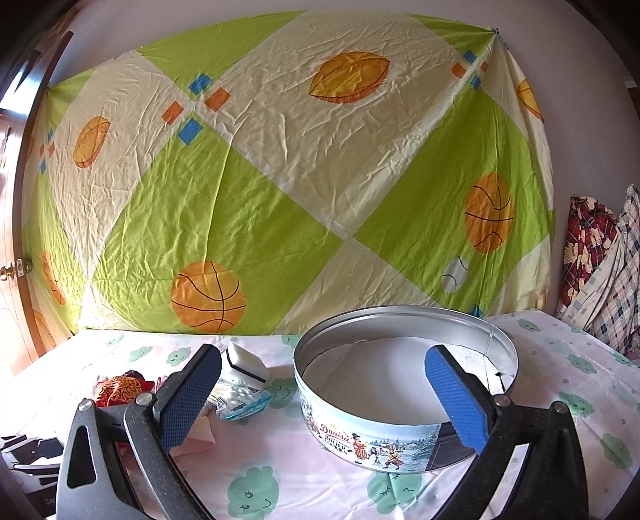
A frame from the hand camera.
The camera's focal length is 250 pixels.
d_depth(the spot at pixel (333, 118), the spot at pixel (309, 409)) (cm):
12.5
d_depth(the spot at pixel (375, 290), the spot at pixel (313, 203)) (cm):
6.9
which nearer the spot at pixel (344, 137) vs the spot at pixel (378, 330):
spot at pixel (344, 137)
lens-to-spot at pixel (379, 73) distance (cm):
31.6
